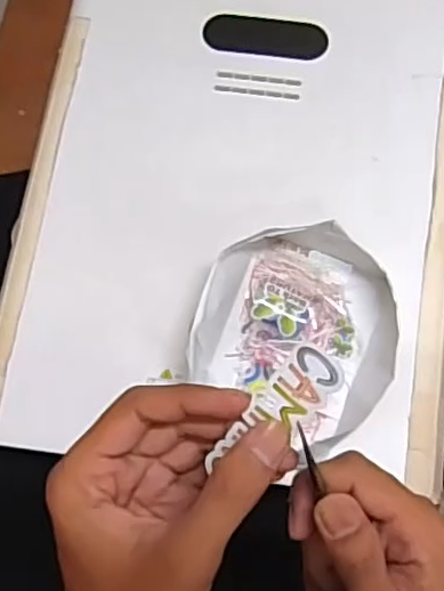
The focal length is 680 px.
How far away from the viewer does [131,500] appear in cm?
29.9

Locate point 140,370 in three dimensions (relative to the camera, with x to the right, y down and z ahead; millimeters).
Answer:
(-69, 65, 586)

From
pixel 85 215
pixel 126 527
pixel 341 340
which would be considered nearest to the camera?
pixel 126 527

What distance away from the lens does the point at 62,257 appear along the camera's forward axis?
0.623 meters

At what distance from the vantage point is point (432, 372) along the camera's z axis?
56.9cm

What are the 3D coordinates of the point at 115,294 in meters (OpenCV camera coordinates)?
(-0.094, 0.000, 0.612)

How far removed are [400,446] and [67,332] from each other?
0.302 meters

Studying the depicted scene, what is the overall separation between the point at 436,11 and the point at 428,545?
1.825 feet

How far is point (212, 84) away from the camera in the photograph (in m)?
0.666

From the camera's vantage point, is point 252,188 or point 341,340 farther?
point 252,188

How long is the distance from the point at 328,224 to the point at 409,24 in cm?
25.0

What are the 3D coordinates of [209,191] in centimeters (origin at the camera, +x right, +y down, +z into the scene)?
(-1.1, -9.9, 64.6)

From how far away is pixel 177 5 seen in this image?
69.0cm

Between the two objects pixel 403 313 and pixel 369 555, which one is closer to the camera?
pixel 369 555

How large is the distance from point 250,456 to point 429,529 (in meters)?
0.091

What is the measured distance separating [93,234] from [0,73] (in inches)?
14.98

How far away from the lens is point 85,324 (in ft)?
1.976

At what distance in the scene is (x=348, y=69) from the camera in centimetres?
65.4

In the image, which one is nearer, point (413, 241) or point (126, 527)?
point (126, 527)

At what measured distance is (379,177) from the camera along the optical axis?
0.629 metres

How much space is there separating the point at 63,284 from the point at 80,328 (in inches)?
1.75

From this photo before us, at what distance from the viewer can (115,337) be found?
0.599 metres

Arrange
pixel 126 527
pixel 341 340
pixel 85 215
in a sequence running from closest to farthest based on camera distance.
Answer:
pixel 126 527 < pixel 341 340 < pixel 85 215
